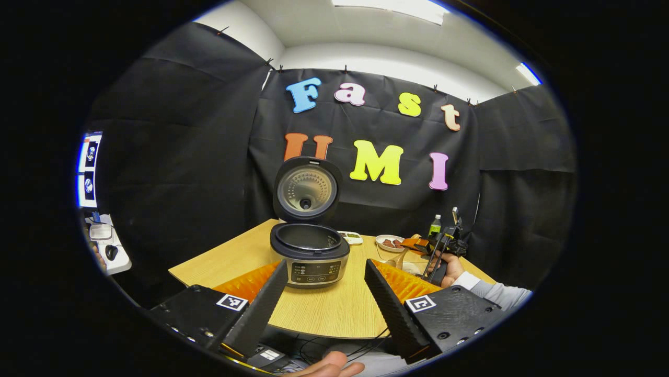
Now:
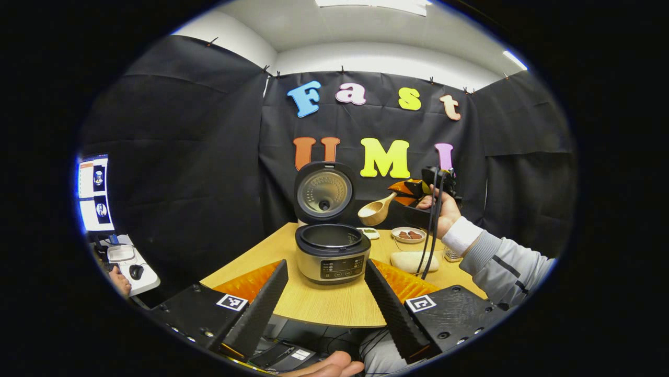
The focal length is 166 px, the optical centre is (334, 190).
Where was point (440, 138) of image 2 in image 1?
[436, 147]
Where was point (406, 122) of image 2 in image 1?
[404, 127]
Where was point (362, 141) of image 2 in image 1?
[356, 143]
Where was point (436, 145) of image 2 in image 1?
[431, 154]
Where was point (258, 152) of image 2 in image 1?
[249, 144]
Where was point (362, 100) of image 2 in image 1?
[361, 101]
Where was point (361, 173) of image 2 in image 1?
[351, 175]
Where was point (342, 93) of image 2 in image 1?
[341, 93]
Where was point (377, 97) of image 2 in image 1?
[376, 99]
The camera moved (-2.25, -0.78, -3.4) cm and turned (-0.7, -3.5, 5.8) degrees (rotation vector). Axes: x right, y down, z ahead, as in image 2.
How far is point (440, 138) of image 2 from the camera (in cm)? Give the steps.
Match in image 1: (436, 147)
Lens distortion: too large to triangulate
Estimated depth ~ 101.3 cm
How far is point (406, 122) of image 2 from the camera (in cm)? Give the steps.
Match in image 1: (404, 127)
Lens distortion: too large to triangulate
Estimated depth ~ 104.7 cm
